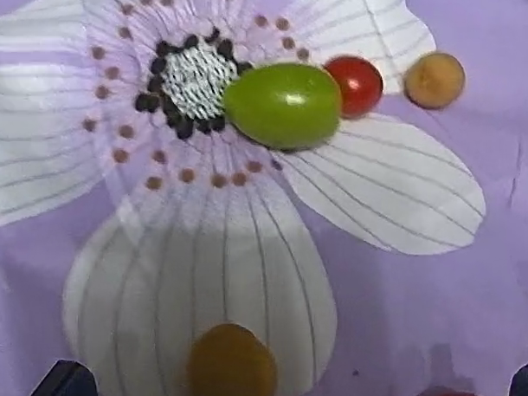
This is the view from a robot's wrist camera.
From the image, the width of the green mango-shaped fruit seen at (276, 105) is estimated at 4.5 centimetres.
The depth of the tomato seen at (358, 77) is 21.9 centimetres.
